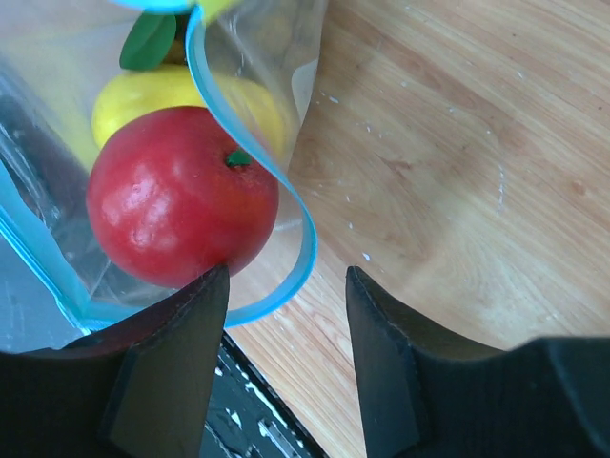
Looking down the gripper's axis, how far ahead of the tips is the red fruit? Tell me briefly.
0.4 in.

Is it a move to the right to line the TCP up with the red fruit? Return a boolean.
False

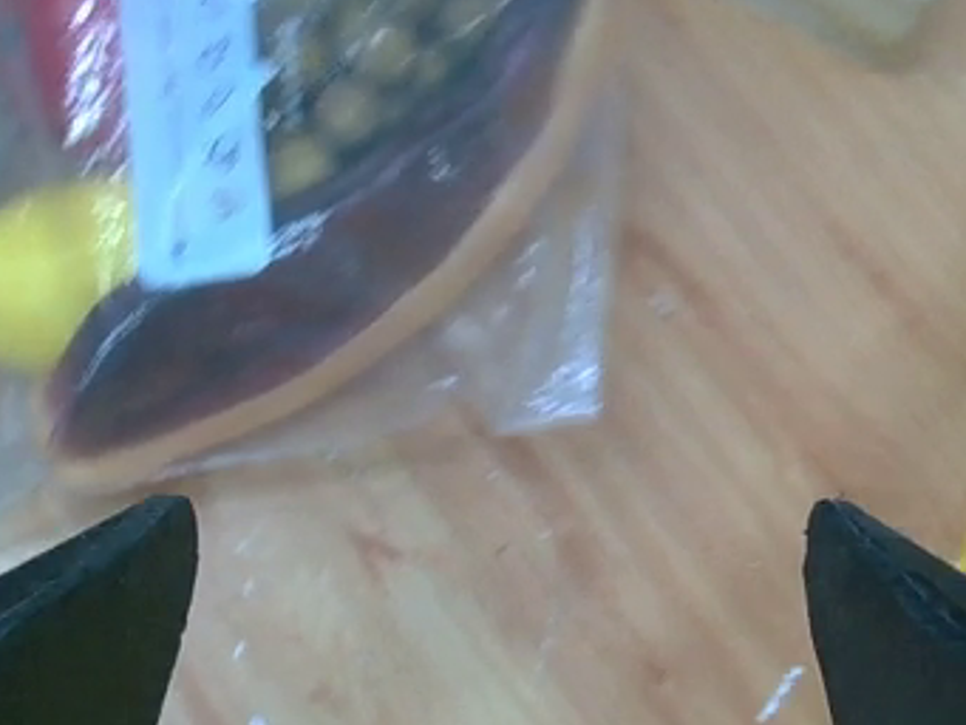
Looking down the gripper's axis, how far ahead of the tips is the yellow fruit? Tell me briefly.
6.4 in.

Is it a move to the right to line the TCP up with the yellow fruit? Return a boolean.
False

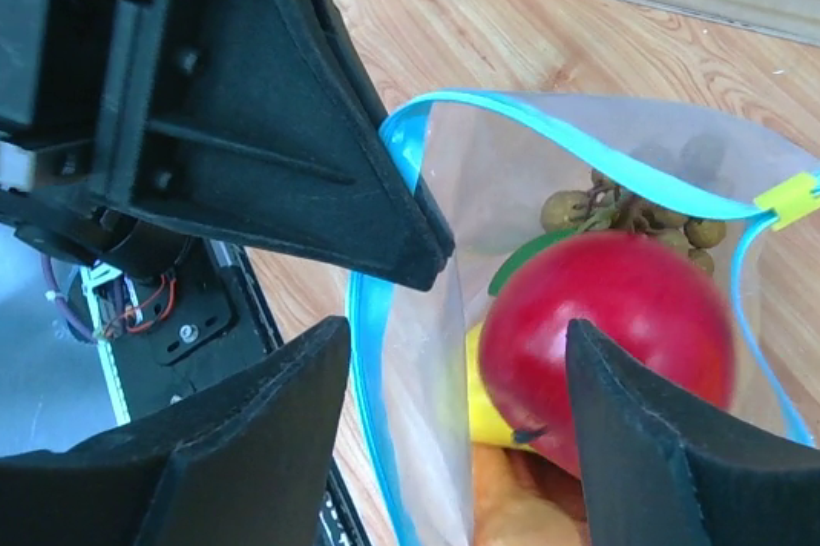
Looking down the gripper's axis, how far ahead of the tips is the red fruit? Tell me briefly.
1.0 in.

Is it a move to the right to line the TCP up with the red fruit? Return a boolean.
True

